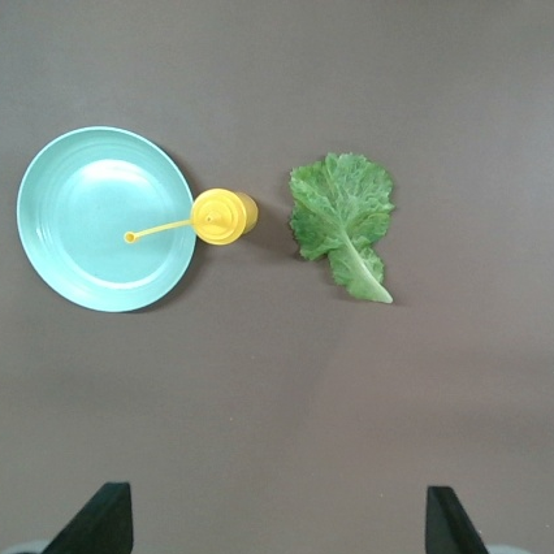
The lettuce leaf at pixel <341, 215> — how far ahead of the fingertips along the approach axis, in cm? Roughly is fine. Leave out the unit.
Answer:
40
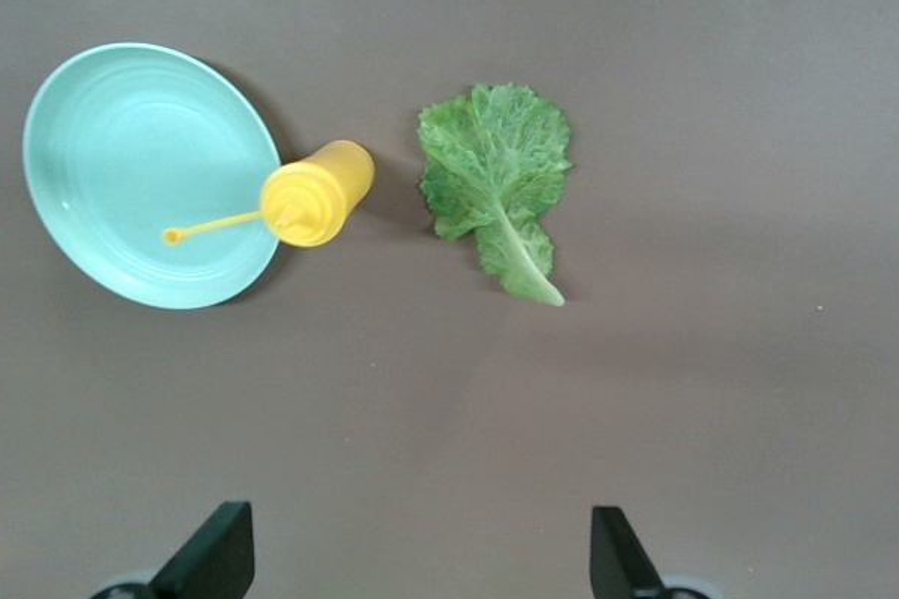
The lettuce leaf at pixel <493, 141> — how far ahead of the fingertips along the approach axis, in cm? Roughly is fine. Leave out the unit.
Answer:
28
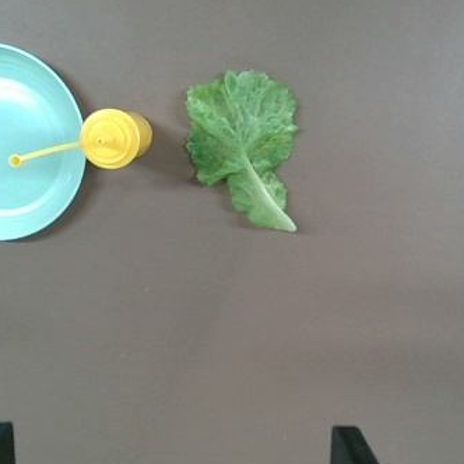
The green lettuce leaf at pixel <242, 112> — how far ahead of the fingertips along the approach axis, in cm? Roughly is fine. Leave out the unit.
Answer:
40
